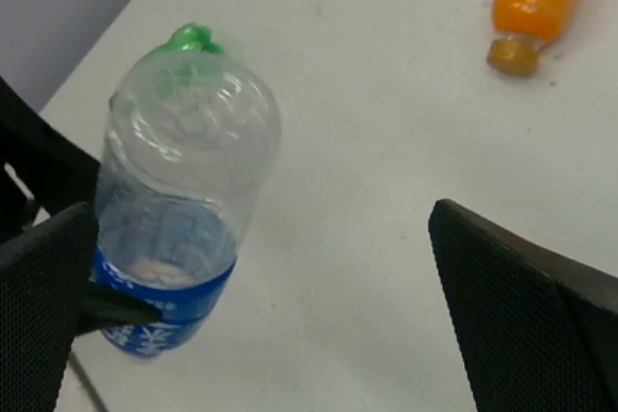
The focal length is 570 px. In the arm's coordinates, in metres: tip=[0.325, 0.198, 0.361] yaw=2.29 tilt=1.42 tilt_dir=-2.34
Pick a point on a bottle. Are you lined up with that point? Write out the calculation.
Bottle: pixel (534, 3)
Spot straight below the gripper: (492, 360)
Error right in the image ≈ 0.091 m
Error up in the image ≈ 0.263 m
Image right, in the arm's axes = (cos(yaw), sin(yaw)) = (cos(2.29), sin(2.29)) = (-0.659, 0.752)
Image up, in the arm's axes = (-sin(yaw), cos(yaw)) = (-0.752, -0.659)
Move = error right × image right + error up × image up = 0.091 × (-0.659, 0.752) + 0.263 × (-0.752, -0.659) = (-0.258, -0.105) m
New position = tip + move = (0.325, 0.198) + (-0.258, -0.105) = (0.067, 0.093) m
Distance to move = √((-0.258)² + (-0.105)²) = 0.279 m
Lined up (within 0.02 m)? 0.279 ≥ 0.02, so no
